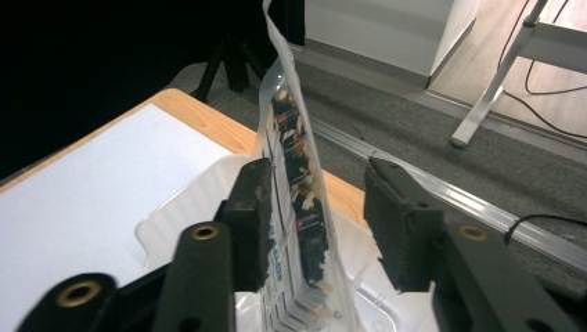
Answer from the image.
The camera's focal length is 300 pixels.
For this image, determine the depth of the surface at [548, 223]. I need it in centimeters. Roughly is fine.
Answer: Roughly 105 cm.
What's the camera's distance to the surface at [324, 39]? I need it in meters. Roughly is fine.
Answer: Depth: 1.75 m.
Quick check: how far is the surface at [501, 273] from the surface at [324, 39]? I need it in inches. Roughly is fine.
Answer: 73 in or so.
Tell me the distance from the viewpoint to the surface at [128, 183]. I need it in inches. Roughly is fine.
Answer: 16 in from the camera.
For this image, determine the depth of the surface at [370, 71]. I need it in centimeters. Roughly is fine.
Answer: 169 cm or so.
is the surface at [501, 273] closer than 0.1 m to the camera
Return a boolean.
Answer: true
